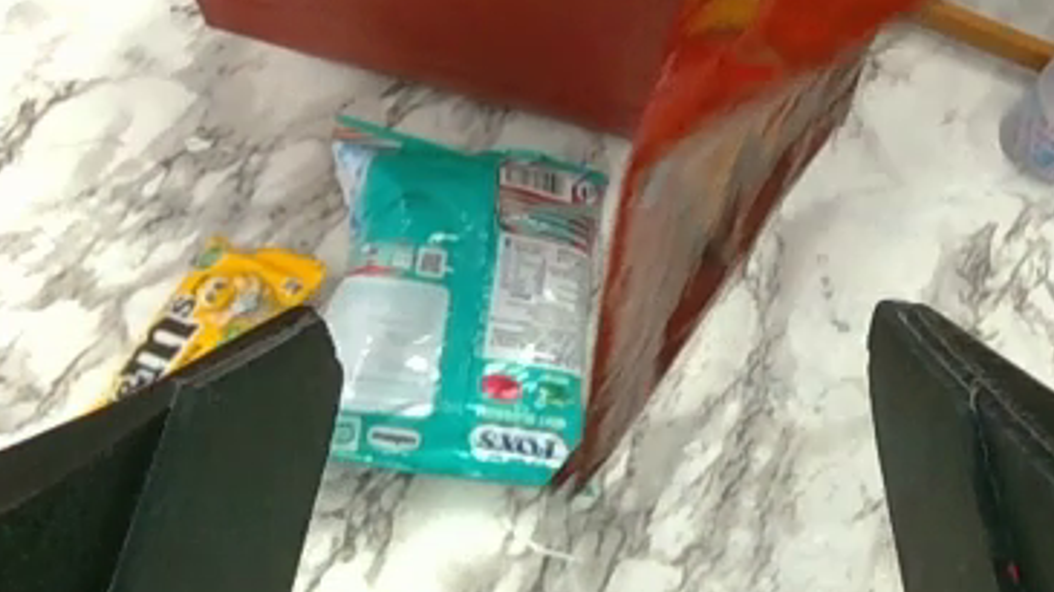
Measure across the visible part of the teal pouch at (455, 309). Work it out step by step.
True span: about 14.4 cm
Edges: (440, 471), (471, 155)
Span in the image = sqrt((471 - 440)^2 + (471 - 155)^2) = 318 px
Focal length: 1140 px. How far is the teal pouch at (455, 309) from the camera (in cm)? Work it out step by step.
Distance = focal length * true span / span in the image = 1140 * 14.4 / 318 = 51.6 cm
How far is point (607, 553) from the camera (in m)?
0.495
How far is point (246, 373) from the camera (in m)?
0.116
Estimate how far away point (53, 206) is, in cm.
52.9
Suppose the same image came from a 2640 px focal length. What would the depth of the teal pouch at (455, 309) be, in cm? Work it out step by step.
Distance = focal length * true span / span in the image = 2640 * 14.4 / 318 = 119.5 cm
